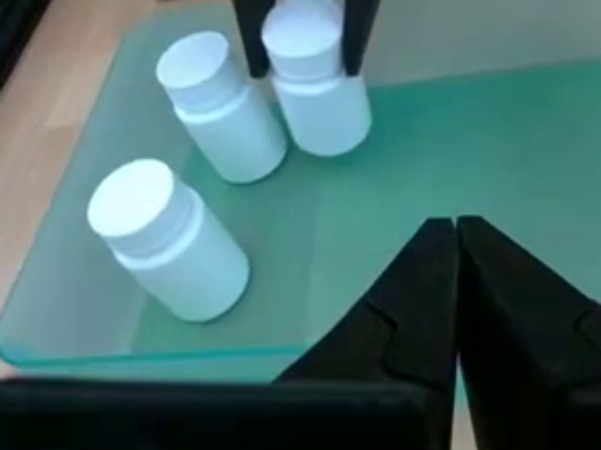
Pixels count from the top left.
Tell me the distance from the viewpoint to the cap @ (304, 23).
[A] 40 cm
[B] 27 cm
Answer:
[B]
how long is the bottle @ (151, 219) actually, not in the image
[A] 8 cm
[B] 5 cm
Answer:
[A]
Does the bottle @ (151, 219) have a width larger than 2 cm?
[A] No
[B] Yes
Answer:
[B]
